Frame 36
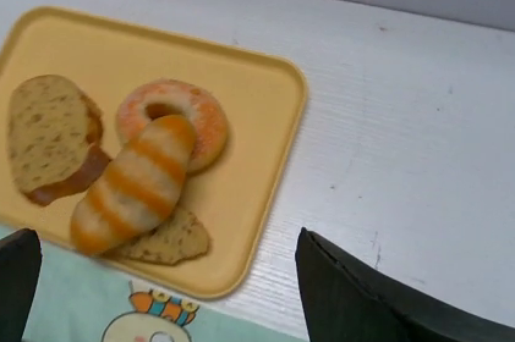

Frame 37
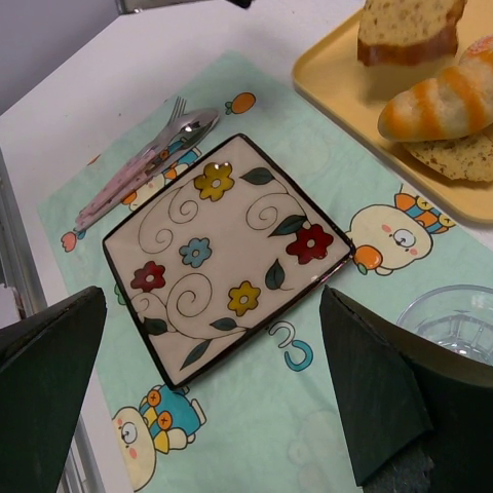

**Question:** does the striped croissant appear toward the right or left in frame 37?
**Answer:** right

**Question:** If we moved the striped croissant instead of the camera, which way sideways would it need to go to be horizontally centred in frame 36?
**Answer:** right

